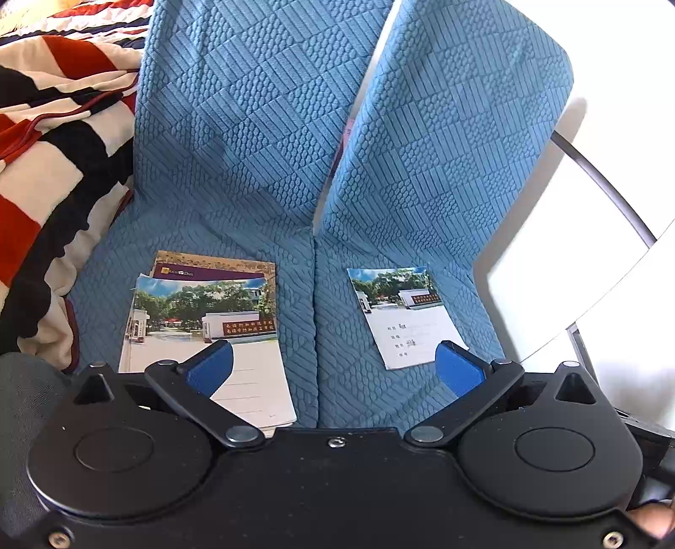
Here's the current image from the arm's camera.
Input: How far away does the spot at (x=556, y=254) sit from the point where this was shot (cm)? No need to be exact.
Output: 55 centimeters
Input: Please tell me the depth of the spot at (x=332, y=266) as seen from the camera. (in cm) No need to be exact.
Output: 55 centimeters
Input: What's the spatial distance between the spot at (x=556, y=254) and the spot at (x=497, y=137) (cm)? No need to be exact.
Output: 28 centimeters
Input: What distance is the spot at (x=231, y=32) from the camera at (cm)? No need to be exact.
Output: 36 centimeters
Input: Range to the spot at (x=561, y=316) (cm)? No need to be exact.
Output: 52 centimeters
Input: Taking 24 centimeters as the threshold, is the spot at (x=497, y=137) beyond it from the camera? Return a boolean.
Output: true
